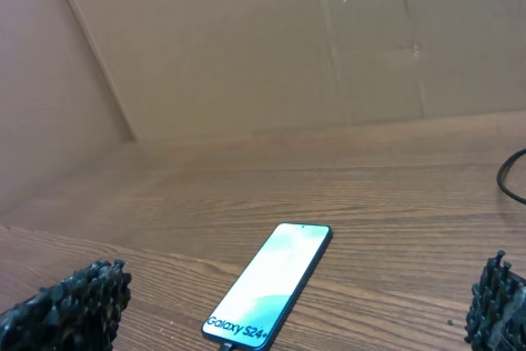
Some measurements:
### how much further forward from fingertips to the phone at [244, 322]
The phone at [244, 322] is 159 millimetres ahead.

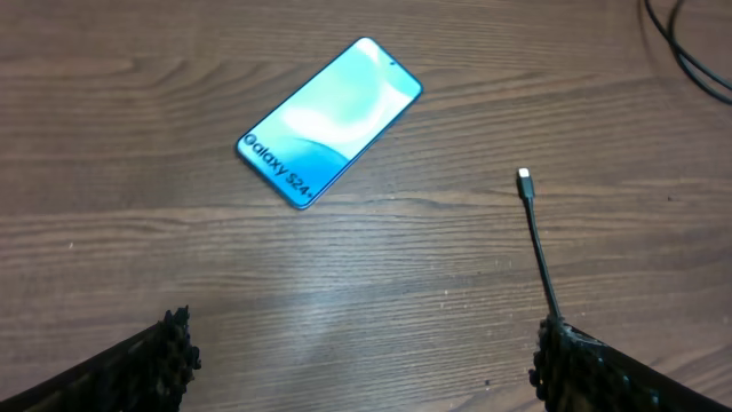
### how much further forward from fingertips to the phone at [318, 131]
The phone at [318, 131] is 224 millimetres ahead.

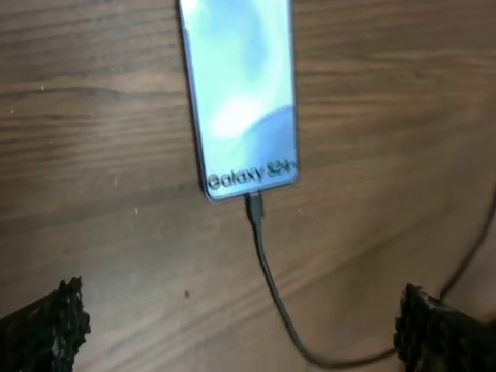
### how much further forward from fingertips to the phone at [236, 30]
The phone at [236, 30] is 160 millimetres ahead.

